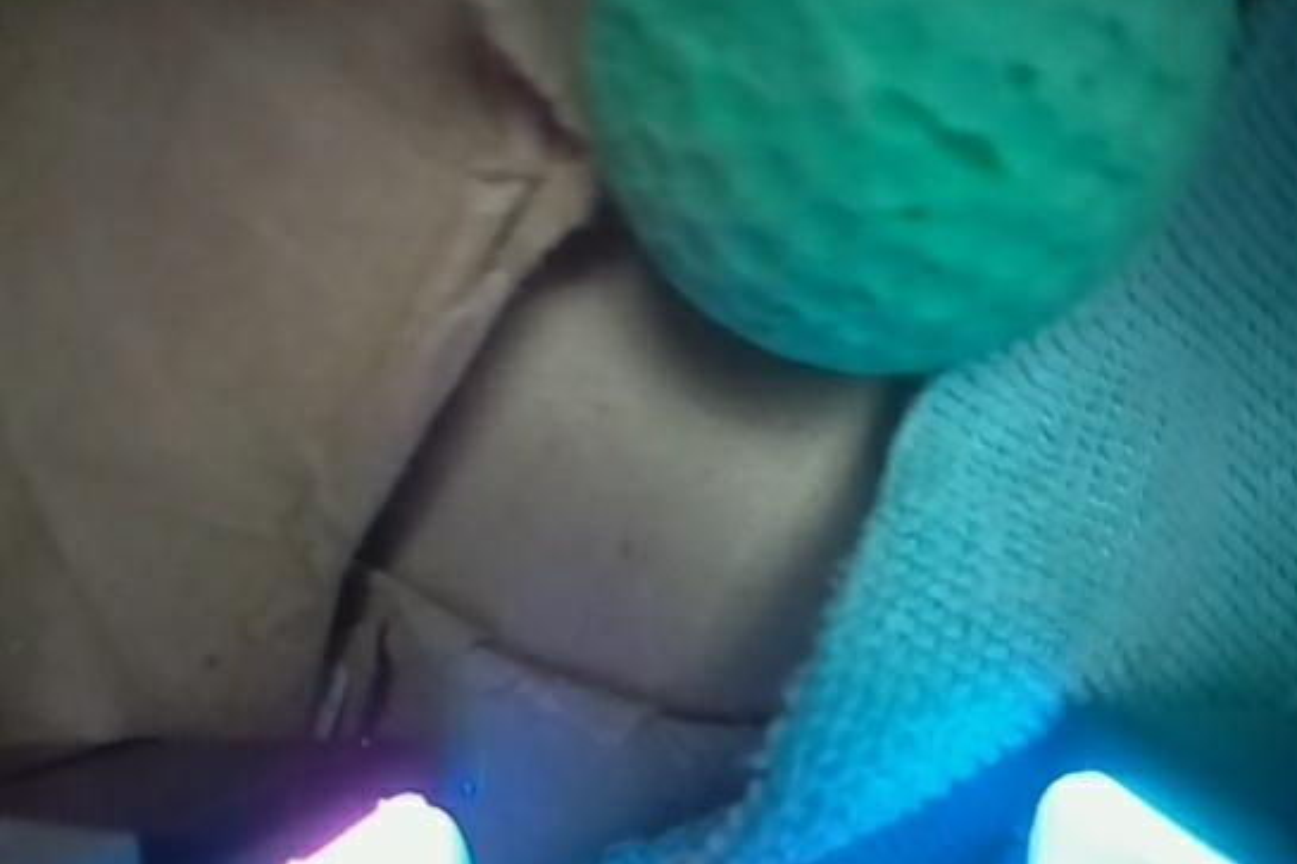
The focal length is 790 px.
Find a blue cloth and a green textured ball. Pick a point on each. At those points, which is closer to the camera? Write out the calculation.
Blue cloth: at (1233, 489), depth ≈ 6.8 cm
Green textured ball: at (886, 146), depth ≈ 3.7 cm
Depths: 3.7 < 6.8
Answer: green textured ball
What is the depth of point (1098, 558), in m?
0.066
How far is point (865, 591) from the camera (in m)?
0.062
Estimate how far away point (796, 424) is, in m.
0.068
